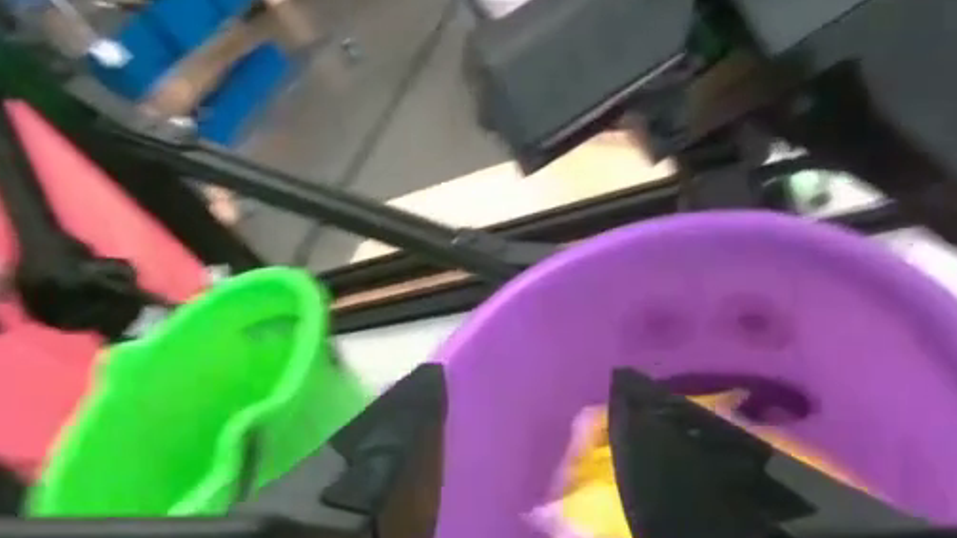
<question>Is the gap between the fingertips and the bucket at (752, 297) smaller than 6 centimeters? Answer yes or no.</question>
<answer>no</answer>
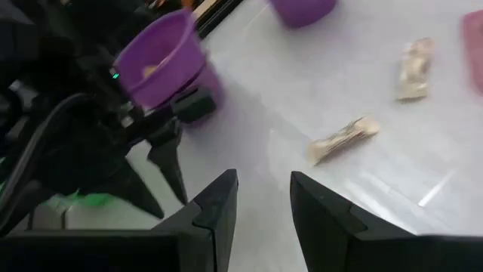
<question>Is the gap between the fingertips and the pale wrapper at (363, 128) smaller than 10 centimeters? Answer yes or no.</question>
<answer>no</answer>
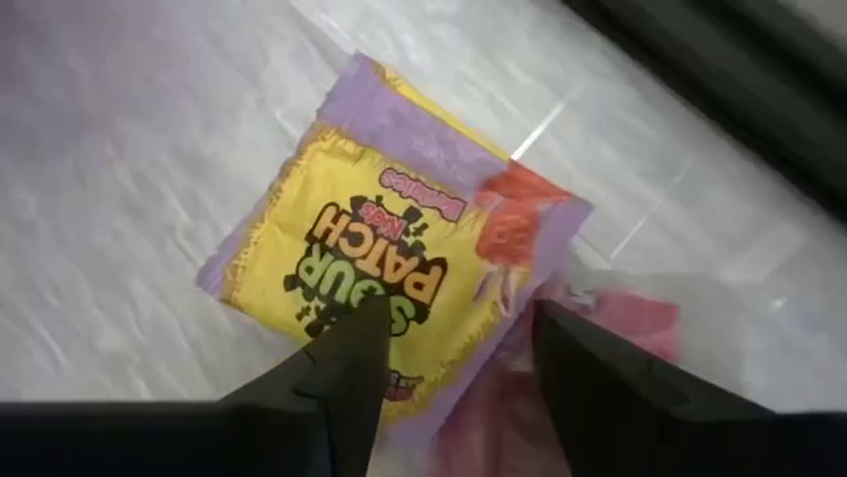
<question>Is the gap between the fingertips and the packet at (399, 213) smaller than 1.3 centimeters? Answer yes or no.</question>
<answer>no</answer>
